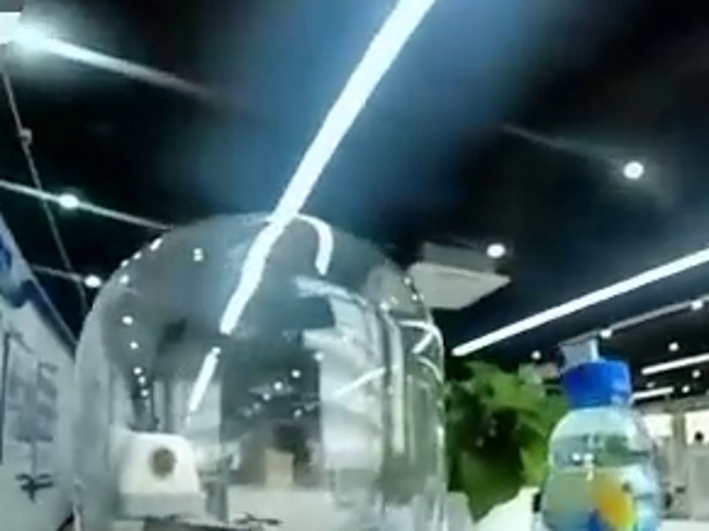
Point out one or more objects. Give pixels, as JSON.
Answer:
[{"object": "cover", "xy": [259, 434]}]

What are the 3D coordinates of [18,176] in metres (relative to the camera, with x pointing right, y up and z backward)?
(-2.277, 0.768, -3.009)

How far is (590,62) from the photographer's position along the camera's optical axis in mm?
2417

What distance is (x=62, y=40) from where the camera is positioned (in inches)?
86.61

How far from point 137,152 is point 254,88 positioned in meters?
0.964

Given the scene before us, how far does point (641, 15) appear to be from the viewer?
2.078 meters

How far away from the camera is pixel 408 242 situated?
4135 mm

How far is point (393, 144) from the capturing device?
3.177m

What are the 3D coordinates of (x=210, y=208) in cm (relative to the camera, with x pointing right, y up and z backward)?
(-104.9, 45.7, -372.7)

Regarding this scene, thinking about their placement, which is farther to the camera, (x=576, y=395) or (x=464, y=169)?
(x=464, y=169)

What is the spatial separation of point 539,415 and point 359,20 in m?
2.201

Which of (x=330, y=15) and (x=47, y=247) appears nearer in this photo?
(x=330, y=15)

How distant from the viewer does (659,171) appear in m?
3.047

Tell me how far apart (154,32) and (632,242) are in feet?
12.059

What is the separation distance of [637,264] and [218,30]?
146.10 inches

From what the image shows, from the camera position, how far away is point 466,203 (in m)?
3.654

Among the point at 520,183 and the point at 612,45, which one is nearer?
the point at 612,45

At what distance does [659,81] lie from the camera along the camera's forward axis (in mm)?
2418
